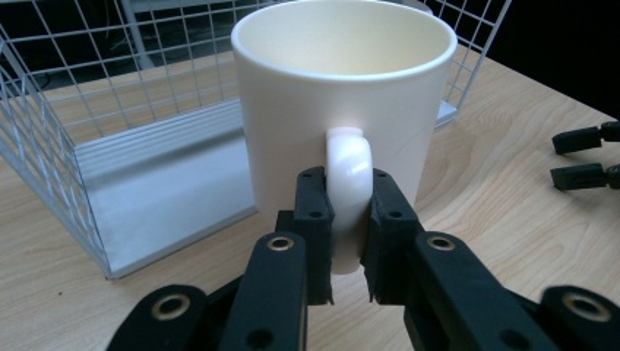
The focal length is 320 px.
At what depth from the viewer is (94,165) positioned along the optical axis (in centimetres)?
28.3

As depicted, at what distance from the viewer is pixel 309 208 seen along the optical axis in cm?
8.0

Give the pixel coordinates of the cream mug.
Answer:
[344,110]

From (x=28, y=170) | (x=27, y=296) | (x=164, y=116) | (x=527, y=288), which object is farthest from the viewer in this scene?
(x=164, y=116)

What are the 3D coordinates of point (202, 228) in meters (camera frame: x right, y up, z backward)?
(-0.084, -0.041, -0.248)

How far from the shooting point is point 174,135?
0.318 metres

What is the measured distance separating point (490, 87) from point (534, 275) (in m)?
0.310

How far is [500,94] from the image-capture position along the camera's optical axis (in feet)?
1.484

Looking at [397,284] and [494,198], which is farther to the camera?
[494,198]

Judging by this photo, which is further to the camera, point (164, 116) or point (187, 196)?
point (164, 116)

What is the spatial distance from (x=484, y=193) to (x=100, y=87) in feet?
1.507

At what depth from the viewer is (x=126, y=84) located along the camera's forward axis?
400 mm

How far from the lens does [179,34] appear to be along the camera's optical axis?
1.914m

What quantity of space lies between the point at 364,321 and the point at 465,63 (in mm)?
460

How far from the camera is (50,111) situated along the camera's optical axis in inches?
10.99

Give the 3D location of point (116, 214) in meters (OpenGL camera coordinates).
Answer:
(-0.154, -0.030, -0.250)

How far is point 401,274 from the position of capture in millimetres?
79

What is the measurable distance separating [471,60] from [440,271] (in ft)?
1.850
